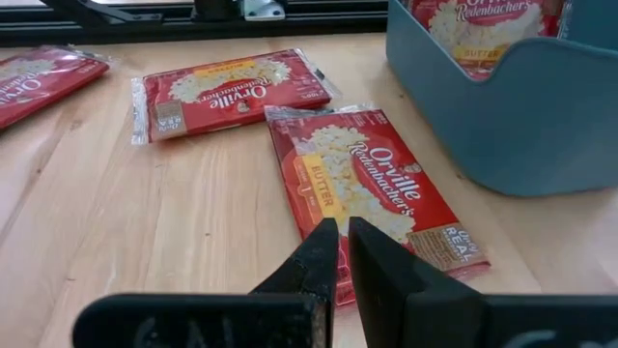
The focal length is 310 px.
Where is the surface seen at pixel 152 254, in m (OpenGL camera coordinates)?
(-0.097, -0.049, -0.192)

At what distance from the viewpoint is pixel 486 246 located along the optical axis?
0.203 metres

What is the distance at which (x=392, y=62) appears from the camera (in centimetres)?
33.4

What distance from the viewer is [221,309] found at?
1.37 inches

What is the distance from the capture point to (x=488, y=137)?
0.695 feet

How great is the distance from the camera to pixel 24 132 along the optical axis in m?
0.261

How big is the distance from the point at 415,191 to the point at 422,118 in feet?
0.353

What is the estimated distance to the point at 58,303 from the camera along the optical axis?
0.560 feet

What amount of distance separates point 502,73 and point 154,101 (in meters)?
0.268

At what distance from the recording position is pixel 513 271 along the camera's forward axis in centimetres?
19.1

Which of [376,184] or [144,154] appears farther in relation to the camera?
[144,154]

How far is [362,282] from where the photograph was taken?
8.5 centimetres

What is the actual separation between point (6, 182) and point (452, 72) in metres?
0.335

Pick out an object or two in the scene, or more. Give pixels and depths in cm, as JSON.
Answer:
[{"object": "popcorn bag", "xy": [372, 188], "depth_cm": 21.1}]

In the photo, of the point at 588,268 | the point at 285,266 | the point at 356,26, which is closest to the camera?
the point at 285,266

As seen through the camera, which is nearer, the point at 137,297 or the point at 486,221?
the point at 137,297

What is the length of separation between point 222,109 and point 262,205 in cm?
10.0

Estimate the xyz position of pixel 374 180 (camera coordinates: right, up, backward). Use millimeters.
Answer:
(44, -3, -216)
